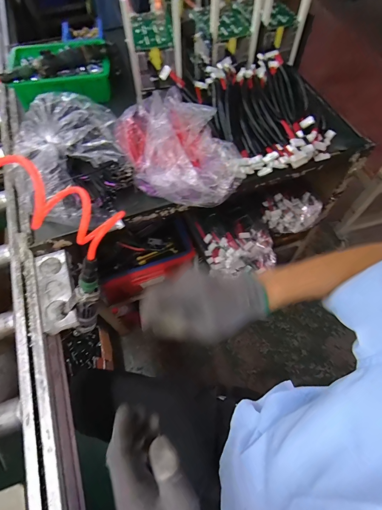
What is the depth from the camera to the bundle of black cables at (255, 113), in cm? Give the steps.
Edges: (228, 56), (296, 168)
Real size parallel to the image plane ≈ 29.4 cm
Size in pixels = √((296 − 228)² + (168 − 56)²) = 131 px
Focal length ≈ 270 px
Distance from the camera = focal length × real size / size in pixels = 270 × 29.4 / 131 = 60.6 cm
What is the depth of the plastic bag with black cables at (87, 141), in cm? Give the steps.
Edges: (74, 93), (74, 229)
Real size parallel to the image plane ≈ 27.2 cm
Size in pixels = 229 − 93 = 136 px
Distance from the camera = focal length × real size / size in pixels = 270 × 27.2 / 136 = 54.0 cm
